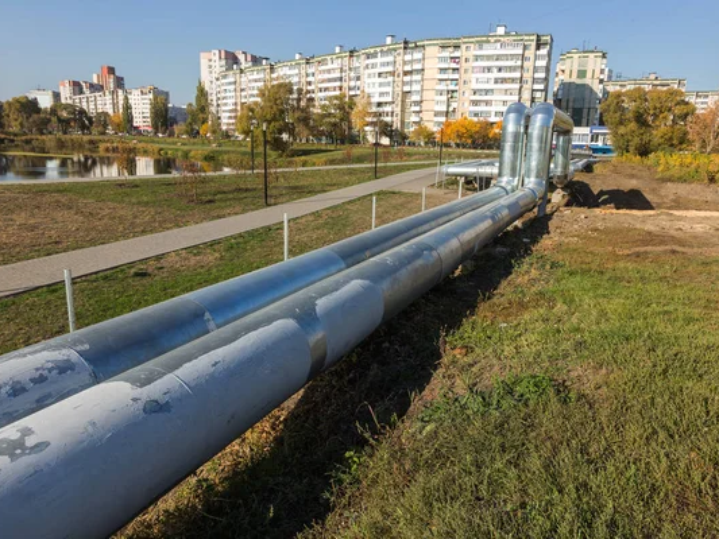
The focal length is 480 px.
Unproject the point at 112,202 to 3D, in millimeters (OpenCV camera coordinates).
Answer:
(-9311, -2523, 18485)

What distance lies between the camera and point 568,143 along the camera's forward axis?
18941 mm

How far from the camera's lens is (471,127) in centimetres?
7360

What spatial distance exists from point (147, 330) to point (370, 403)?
2.05 m

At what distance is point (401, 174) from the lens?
101 feet

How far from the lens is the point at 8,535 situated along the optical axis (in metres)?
1.92

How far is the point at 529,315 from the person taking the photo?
233 inches

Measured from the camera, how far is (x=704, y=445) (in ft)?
9.99

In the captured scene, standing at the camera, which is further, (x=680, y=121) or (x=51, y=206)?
(x=680, y=121)

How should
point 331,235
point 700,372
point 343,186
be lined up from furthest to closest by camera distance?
point 343,186
point 331,235
point 700,372

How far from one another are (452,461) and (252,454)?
173 cm

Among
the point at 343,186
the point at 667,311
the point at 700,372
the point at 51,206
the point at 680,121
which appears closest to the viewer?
the point at 700,372

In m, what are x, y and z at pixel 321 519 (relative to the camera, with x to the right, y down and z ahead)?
(-0.24, 1.62, 3.12)

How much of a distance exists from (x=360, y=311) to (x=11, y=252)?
10047mm

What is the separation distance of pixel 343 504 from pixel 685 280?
6560 mm

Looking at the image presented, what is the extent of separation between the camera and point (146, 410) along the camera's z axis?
8.16 feet

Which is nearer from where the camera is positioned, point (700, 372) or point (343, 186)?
point (700, 372)

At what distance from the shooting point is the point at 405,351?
542cm

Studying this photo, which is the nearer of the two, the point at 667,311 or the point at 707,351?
the point at 707,351

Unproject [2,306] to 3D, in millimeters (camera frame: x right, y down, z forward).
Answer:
(-5494, 570, 7585)

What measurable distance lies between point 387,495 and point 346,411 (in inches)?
56.0

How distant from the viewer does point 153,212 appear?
16.6m

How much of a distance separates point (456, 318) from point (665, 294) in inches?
115
